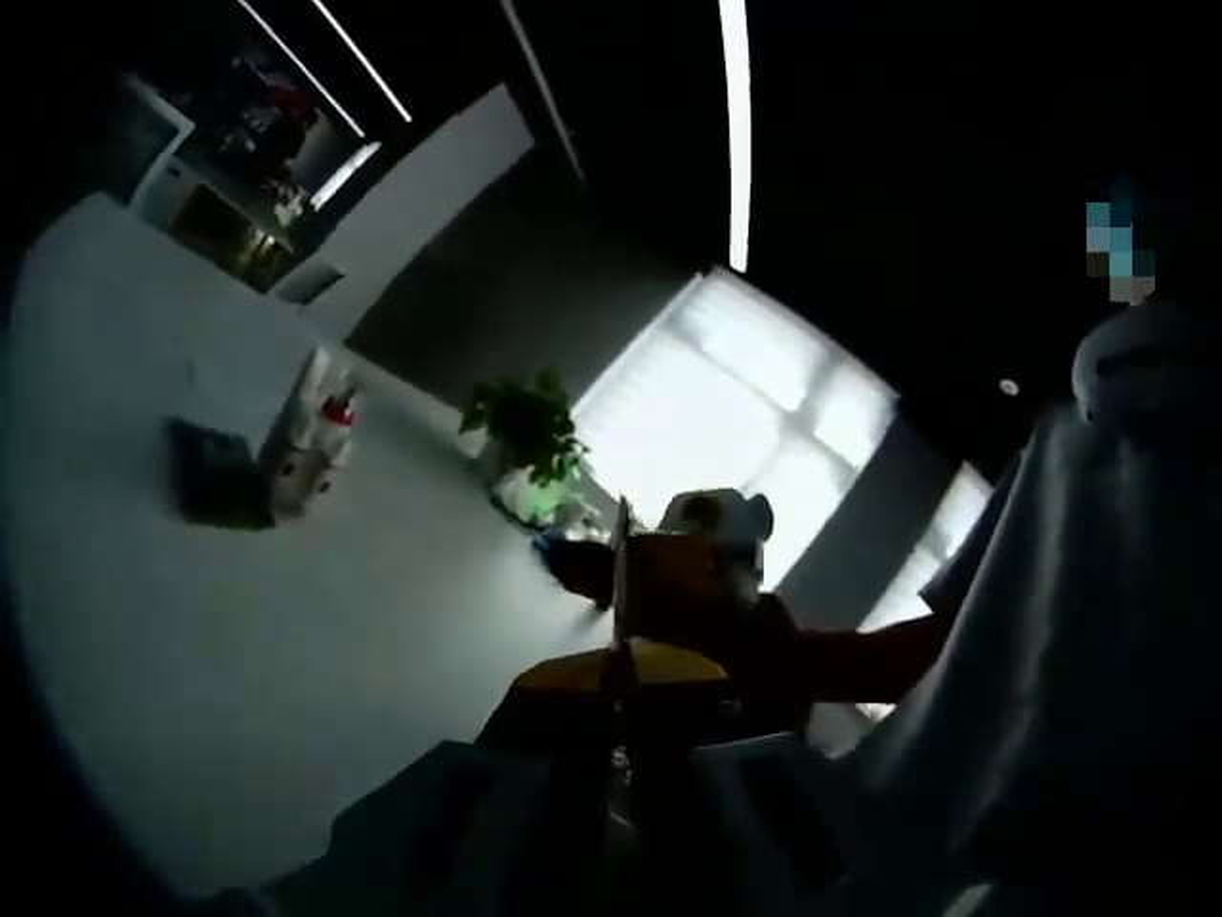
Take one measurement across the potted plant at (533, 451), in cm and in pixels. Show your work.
Physical span ≈ 43.2 cm
Opposite edges: (498, 381), (559, 502)
Apparent span = √((559 − 498)² + (502 − 381)²) = 136 px
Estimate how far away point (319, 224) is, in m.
1.923
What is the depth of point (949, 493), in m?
2.139
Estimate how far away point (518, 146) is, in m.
2.394
